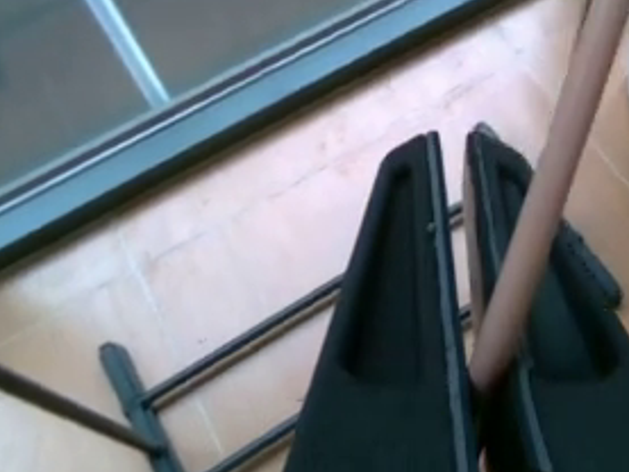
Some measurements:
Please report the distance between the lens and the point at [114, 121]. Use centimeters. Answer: 139.2 cm
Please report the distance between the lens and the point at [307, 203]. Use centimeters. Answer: 133.5 cm
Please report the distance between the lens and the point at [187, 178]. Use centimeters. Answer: 139.7 cm
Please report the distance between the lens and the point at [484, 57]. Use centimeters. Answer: 140.4 cm
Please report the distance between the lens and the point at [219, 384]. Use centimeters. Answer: 122.3 cm
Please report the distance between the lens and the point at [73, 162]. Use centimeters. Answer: 139.0 cm
